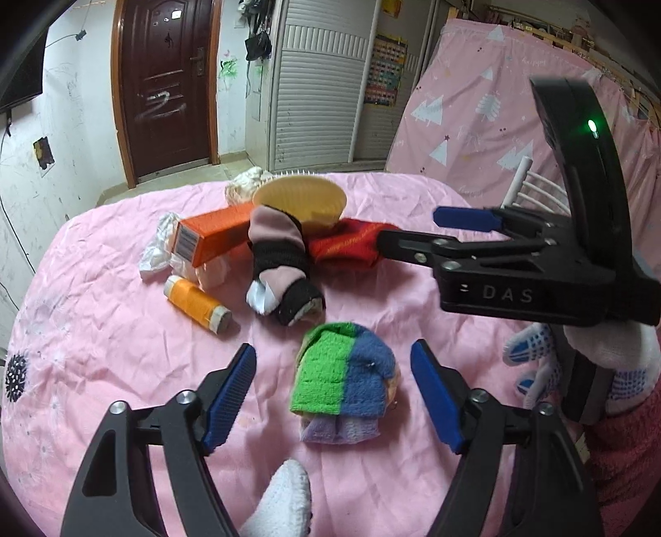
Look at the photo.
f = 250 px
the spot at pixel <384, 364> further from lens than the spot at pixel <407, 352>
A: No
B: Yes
A
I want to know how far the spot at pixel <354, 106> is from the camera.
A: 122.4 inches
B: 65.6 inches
B
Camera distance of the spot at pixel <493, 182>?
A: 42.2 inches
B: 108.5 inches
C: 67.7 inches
A
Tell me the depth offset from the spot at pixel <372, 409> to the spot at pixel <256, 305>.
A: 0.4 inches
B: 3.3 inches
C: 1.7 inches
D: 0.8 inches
C
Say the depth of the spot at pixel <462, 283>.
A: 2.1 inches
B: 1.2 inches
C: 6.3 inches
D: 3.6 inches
D
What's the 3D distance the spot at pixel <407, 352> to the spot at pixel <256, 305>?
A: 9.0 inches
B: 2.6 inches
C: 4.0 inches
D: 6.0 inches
C
